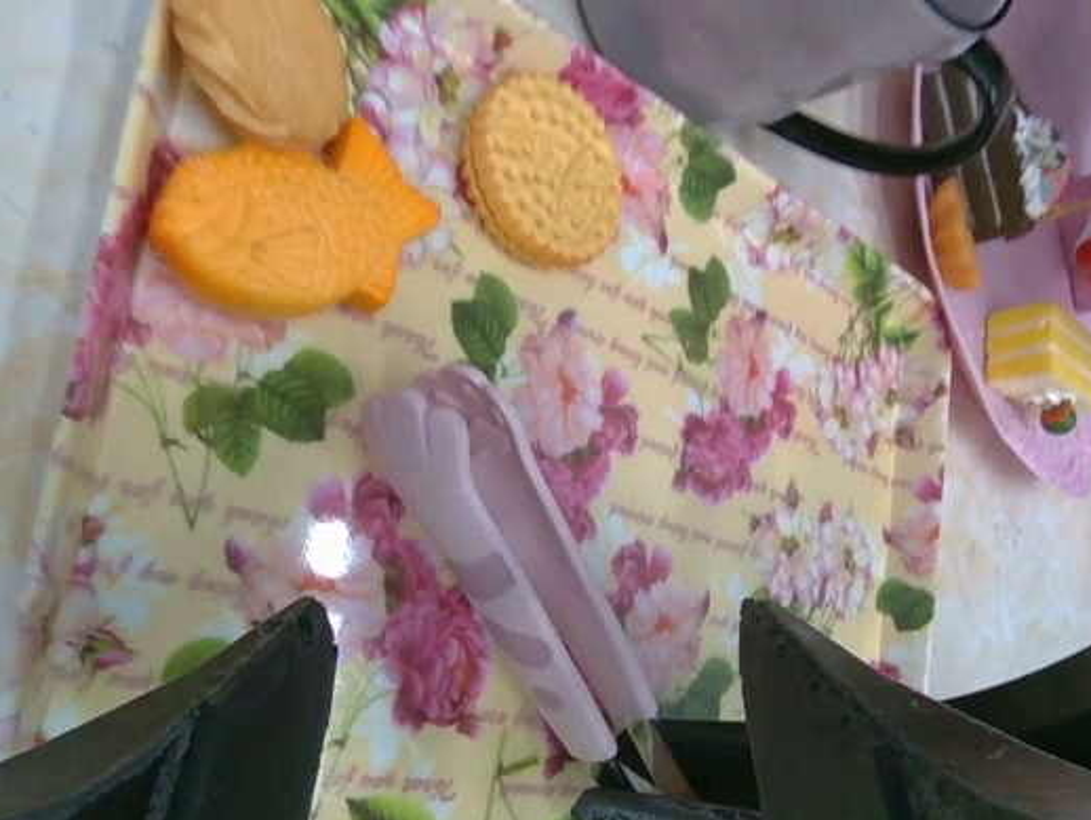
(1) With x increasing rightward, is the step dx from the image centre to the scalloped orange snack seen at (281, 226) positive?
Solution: No
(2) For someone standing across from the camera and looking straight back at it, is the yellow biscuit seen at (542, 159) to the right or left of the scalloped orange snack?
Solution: Left
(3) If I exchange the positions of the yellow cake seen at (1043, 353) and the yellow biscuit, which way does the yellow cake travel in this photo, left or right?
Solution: Left
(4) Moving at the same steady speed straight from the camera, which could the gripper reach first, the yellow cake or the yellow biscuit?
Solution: The yellow biscuit
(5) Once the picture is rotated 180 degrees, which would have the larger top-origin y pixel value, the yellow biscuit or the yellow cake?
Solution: The yellow biscuit
